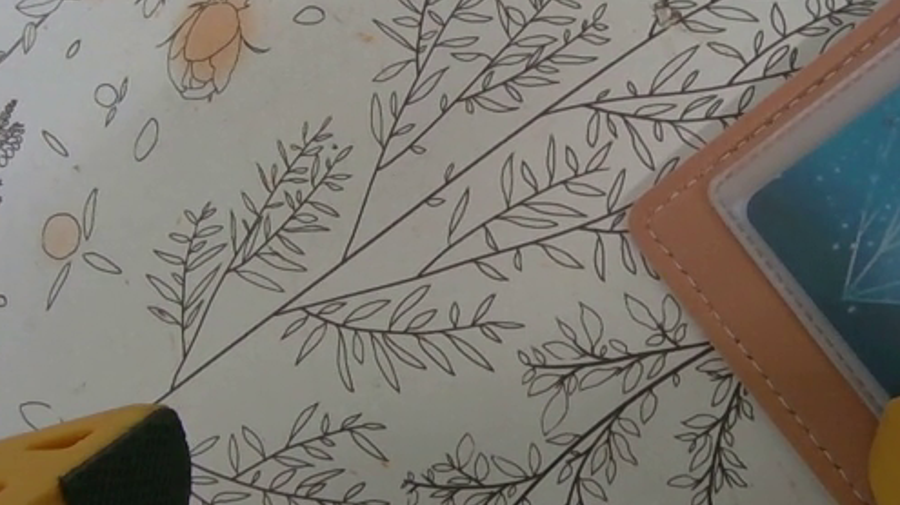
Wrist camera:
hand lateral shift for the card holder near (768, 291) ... right: 34 mm
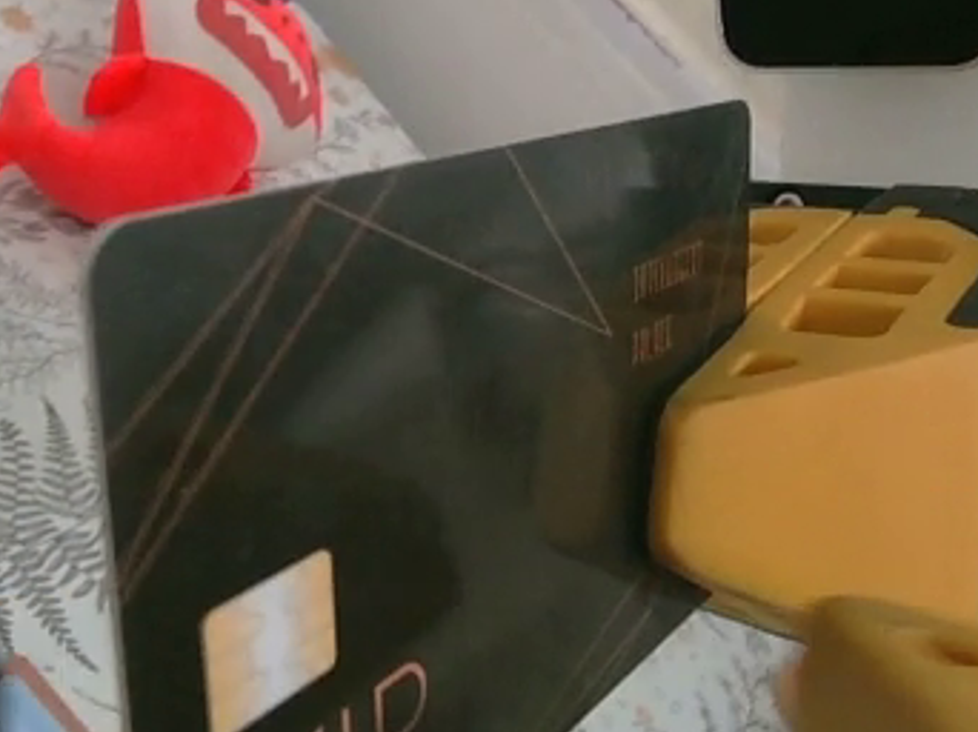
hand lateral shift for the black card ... left: 1 mm
